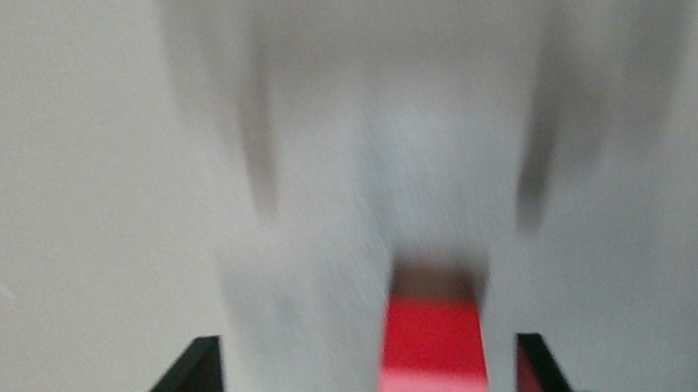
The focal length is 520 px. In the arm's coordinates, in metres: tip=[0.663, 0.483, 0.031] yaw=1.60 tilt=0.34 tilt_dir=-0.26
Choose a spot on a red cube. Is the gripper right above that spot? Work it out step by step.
Red cube: pixel (434, 360)
Where the gripper would land: (385, 264)
Gap right in the picture ≈ 0.021 m
Gap up in the picture ≈ -0.013 m
Picture right, in the arm's axes = (cos(yaw), sin(yaw)) = (cos(1.60), sin(1.60)) = (-0.029, 1.000)
Picture up, in the arm's axes = (-sin(yaw), cos(yaw)) = (-1.000, -0.029)
Move = gap right × picture right + gap up × picture up = 0.021 × (-0.029, 1.000) + (-0.013) × (-1.000, -0.029) = (0.012, 0.021) m
Goal = tip + move = (0.663, 0.483) + (0.012, 0.021) = (0.675, 0.504) m
Length of the move = √(0.012² + 0.021²) = 0.024 m
Lined up (within 0.02 m)? 0.024 ≥ 0.02, so no
